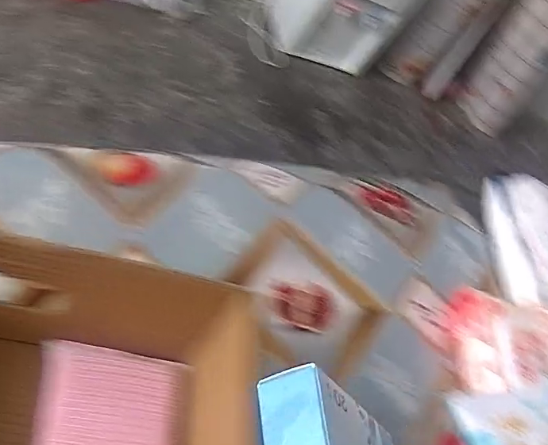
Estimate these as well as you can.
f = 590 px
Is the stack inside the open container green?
No, it's pink.

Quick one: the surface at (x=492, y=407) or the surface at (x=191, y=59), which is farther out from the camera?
The surface at (x=191, y=59).

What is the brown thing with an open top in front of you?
It's an open cardboard box.

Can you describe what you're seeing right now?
I see a blurry view of a table with a diamond-patterned covering, holding an open brown box with something pink inside, a blue and white box and some other packages, with a dark grey floor beyond.

